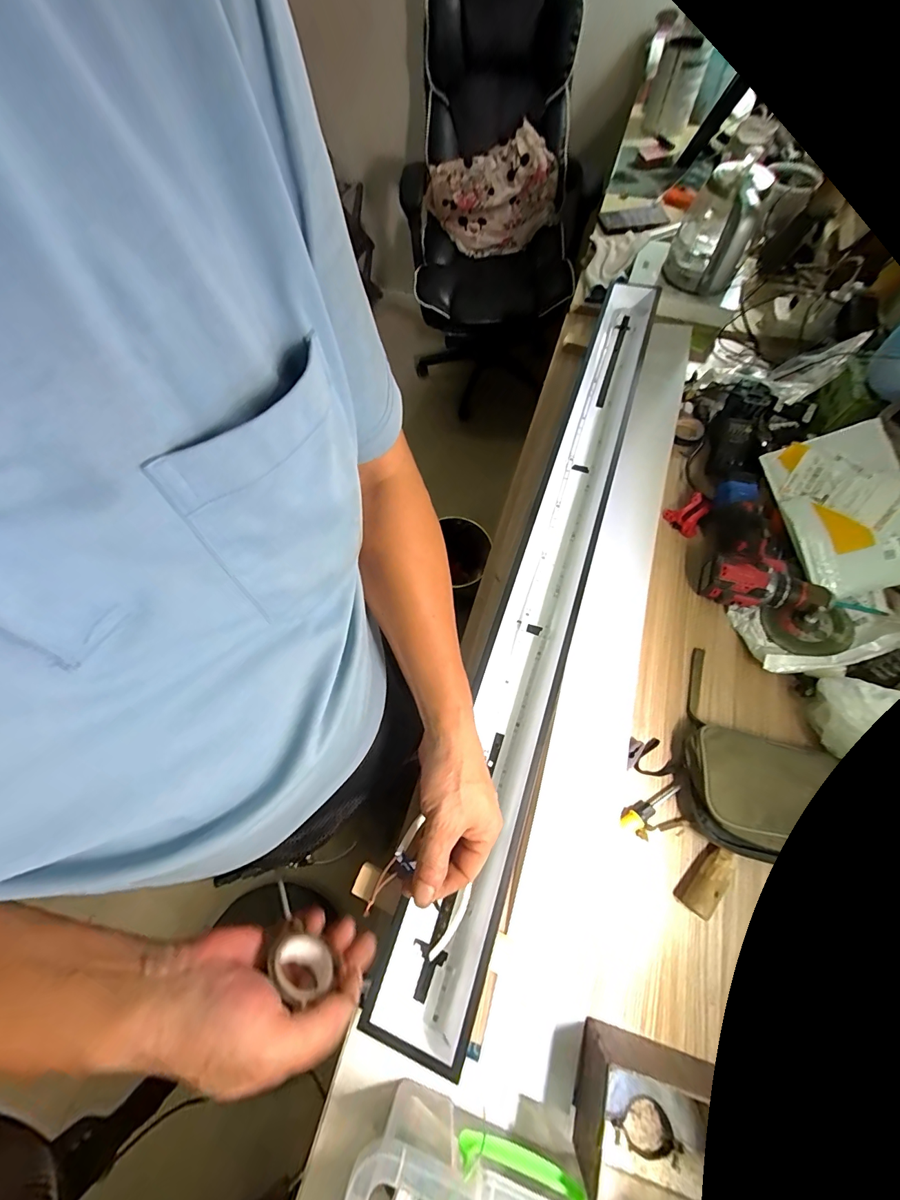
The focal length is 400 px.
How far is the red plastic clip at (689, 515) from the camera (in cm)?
63.7
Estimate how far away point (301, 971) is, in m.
0.280
